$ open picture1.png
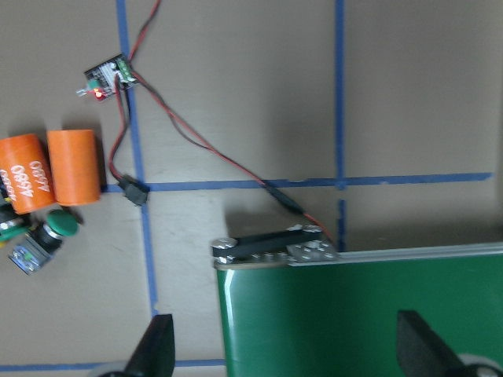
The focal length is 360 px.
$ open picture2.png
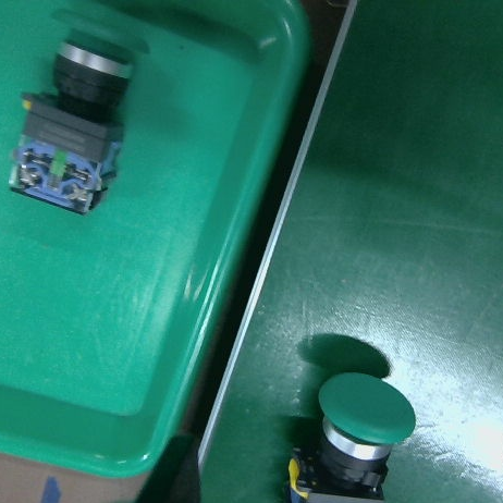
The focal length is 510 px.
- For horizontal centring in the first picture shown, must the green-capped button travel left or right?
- right
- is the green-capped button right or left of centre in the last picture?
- right
